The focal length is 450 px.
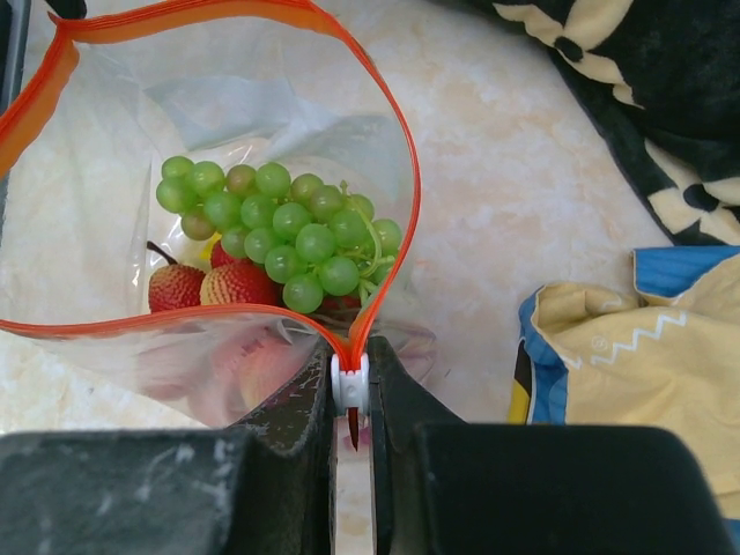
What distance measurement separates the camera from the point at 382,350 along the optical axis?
0.422 feet

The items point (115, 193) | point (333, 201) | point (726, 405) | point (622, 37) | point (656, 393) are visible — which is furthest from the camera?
point (115, 193)

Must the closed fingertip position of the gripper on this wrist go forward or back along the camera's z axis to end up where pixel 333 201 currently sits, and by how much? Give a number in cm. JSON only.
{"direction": "forward", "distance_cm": 6.6}

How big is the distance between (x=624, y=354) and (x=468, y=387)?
110 mm

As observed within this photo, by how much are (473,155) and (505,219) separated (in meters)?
0.067

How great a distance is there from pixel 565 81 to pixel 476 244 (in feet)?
0.622

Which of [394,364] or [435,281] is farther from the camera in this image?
[435,281]

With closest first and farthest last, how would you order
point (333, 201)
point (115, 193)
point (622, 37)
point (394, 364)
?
point (394, 364) < point (333, 201) < point (622, 37) < point (115, 193)

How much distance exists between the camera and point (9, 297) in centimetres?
37.0

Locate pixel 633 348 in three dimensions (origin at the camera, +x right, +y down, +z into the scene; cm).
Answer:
(18.1, 4.6, 30.9)

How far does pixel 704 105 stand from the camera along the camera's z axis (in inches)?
12.99

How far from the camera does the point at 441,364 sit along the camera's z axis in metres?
0.347

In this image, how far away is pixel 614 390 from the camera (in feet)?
0.958

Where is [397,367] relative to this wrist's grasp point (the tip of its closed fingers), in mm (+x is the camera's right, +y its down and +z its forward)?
(10, 1, -36)

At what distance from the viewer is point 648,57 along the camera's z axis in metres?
0.325

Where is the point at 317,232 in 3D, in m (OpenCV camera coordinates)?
(-0.024, -0.022, 0.207)

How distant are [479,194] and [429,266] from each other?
0.261 feet

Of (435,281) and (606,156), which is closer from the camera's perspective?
(435,281)

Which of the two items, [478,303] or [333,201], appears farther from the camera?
[478,303]

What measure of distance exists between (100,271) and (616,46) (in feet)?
1.466

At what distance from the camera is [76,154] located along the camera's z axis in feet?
1.350

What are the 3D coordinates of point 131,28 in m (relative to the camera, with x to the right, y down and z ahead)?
(-0.092, -0.097, 0.172)

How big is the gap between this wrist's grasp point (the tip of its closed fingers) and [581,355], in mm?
213

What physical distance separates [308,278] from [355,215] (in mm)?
37

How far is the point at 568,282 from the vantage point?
34.1 centimetres

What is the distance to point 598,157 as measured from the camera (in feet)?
1.312

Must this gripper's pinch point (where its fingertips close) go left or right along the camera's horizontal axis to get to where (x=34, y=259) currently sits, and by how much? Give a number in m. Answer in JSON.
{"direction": "left", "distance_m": 0.282}
